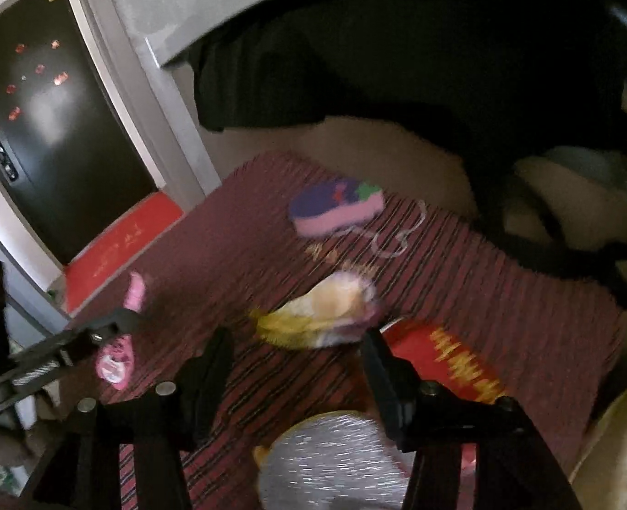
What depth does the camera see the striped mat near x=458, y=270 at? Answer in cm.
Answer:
24.9 centimetres
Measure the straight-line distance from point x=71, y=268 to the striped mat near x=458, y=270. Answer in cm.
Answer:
235.3 centimetres
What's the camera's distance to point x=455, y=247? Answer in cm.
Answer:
26.9 centimetres
